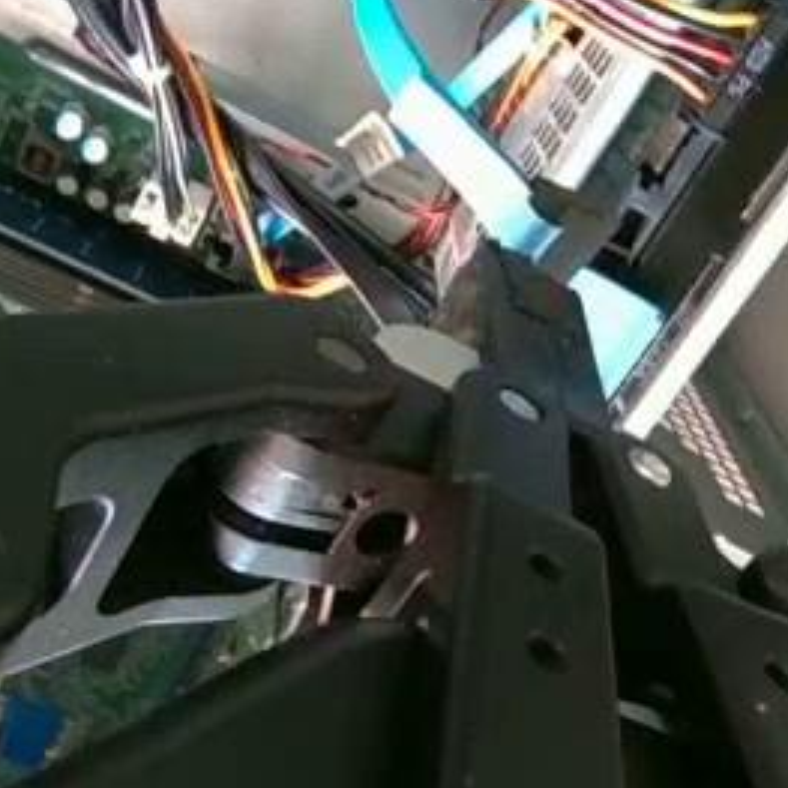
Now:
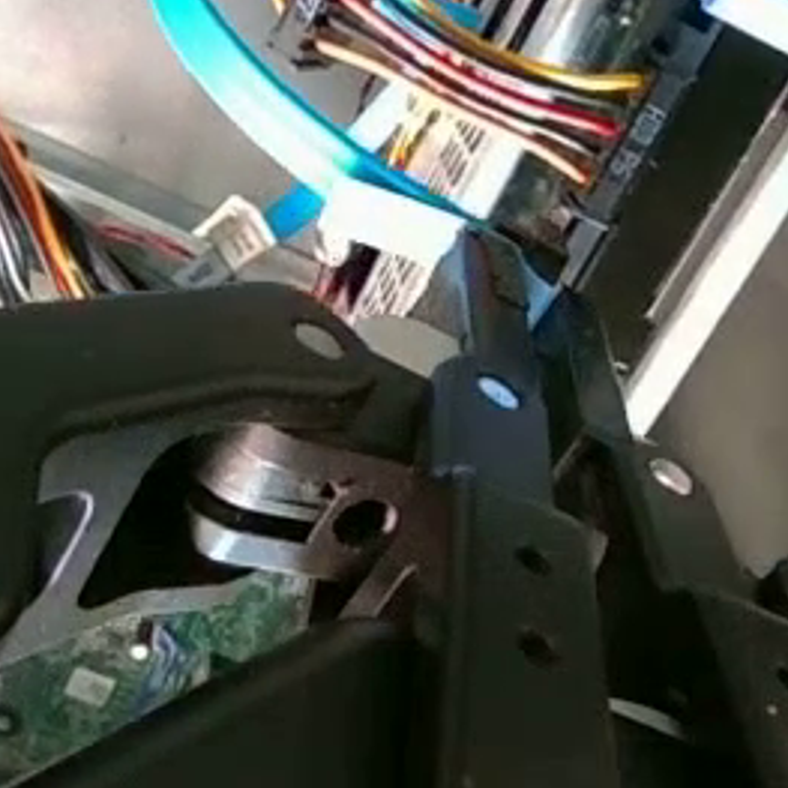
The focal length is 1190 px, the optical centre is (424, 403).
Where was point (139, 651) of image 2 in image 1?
hidden
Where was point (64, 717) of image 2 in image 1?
hidden
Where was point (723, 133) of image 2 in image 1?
out of view
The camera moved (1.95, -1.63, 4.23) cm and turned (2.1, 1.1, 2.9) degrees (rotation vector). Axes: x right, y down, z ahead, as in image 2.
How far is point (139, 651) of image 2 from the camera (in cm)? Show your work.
Match in image 1: hidden, so can't triangulate
Depth ≈ 36.1 cm
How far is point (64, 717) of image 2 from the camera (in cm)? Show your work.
Match in image 1: hidden, so can't triangulate
Depth ≈ 37.5 cm
